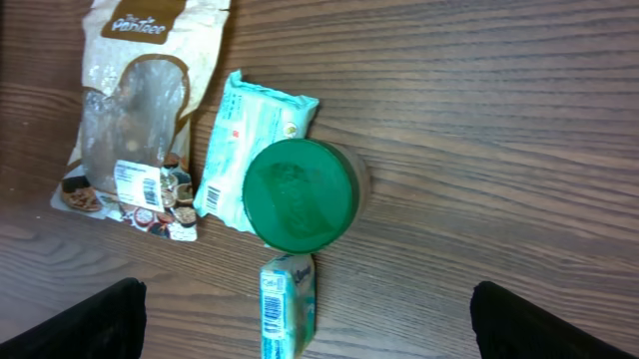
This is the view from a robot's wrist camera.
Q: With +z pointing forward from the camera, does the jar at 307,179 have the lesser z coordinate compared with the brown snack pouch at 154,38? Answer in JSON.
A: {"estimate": "yes"}
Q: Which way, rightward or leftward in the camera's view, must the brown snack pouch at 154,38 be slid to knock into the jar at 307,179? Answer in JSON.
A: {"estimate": "rightward"}
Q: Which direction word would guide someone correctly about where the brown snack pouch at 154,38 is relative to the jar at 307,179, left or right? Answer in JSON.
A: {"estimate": "left"}
